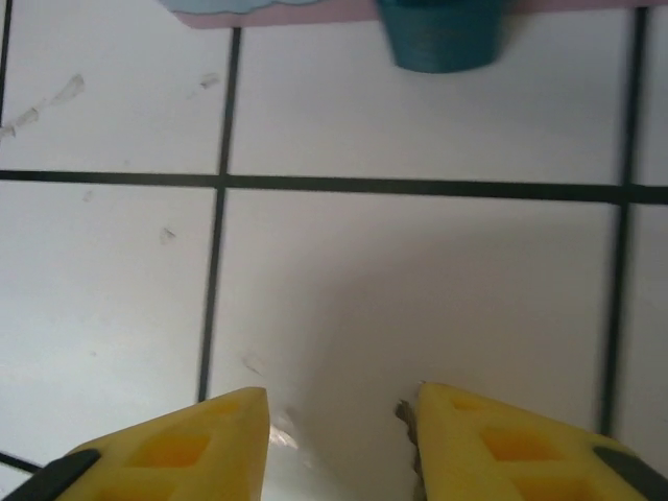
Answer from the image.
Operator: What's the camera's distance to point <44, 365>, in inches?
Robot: It's about 5 inches away.
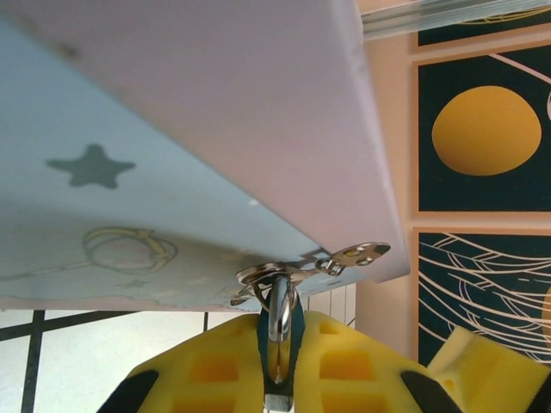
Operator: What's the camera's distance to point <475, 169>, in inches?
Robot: It's about 25 inches away.
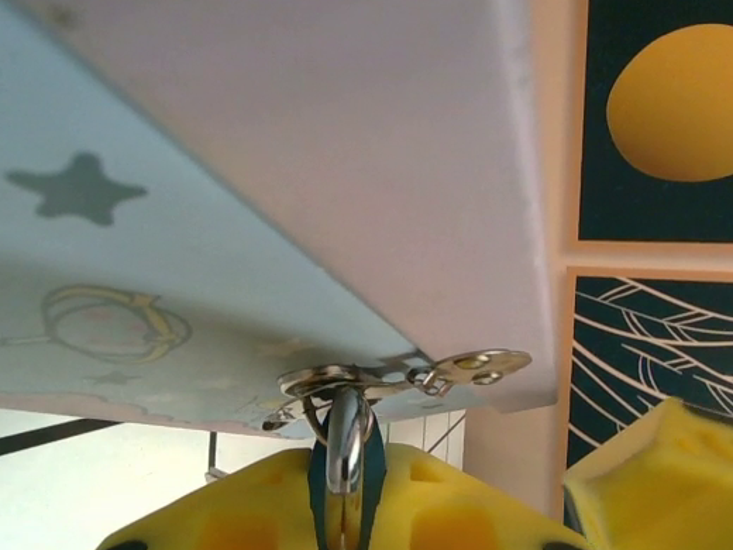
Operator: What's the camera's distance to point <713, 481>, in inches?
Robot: It's about 5 inches away.
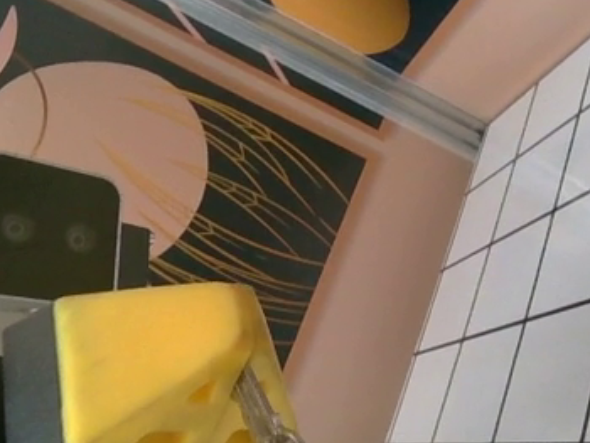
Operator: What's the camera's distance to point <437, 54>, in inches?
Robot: It's about 31 inches away.
